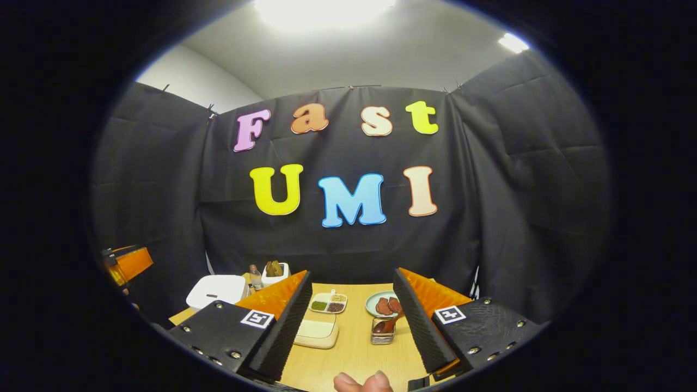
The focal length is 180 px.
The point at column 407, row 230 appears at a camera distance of 35 inches.
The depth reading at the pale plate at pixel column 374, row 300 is 25 inches.
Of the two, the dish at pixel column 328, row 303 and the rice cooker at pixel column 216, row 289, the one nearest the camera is the rice cooker.
